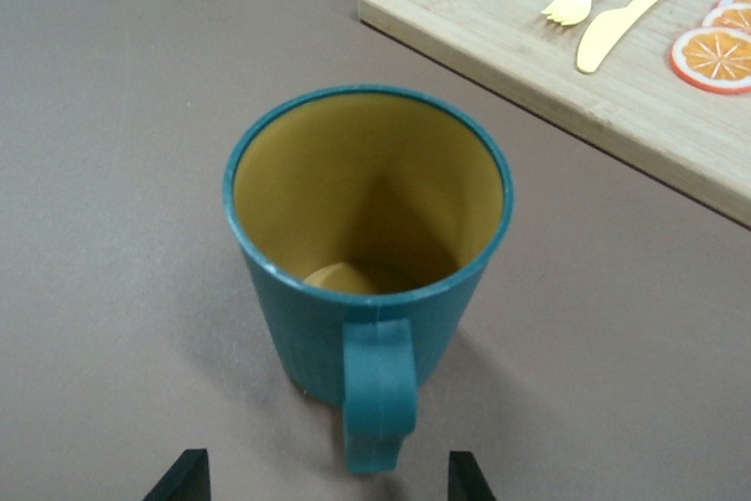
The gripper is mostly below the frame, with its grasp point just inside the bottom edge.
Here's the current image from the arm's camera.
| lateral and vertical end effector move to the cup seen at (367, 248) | 14 millimetres right, 82 millimetres up. |
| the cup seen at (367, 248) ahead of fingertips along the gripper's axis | 73 millimetres. |
